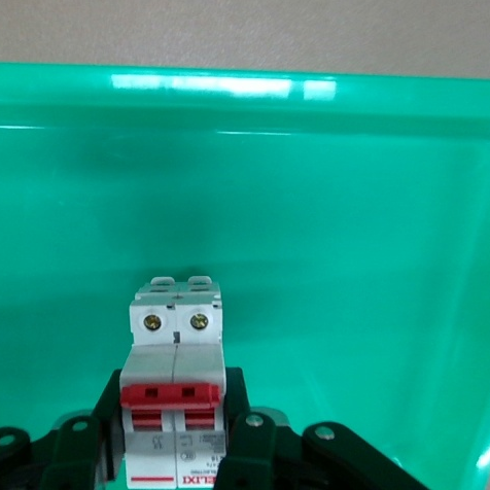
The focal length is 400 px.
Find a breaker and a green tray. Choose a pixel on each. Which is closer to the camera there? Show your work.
Breaker: at (174, 371), depth ≈ 13.7 cm
Green tray: at (352, 209), depth ≈ 20.0 cm
Compare the depths: 13.7 < 20.0
Closer: breaker
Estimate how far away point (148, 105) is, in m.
0.158
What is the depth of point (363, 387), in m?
0.238
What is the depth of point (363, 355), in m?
0.231
